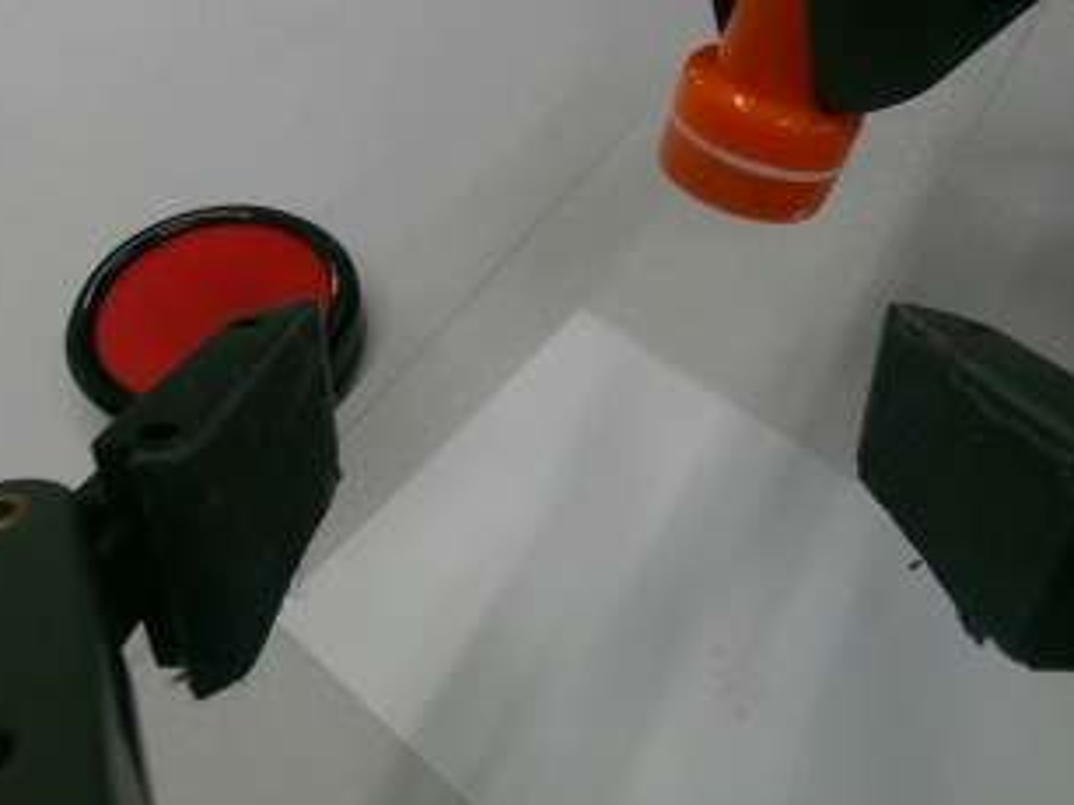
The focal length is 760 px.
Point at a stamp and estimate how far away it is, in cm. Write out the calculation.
Position in the image: (757, 138)
Opposite edges: (684, 67), (846, 148)
Size in the image = √((846 - 684)² + (148 - 67)²) = 181 px
Actual size ≈ 2.3 cm
Distance = focal length · actual size / size in the image = 760 · 2.3 / 181 = 9.7 cm
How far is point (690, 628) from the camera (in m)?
0.156
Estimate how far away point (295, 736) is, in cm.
14.4
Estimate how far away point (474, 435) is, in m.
0.180
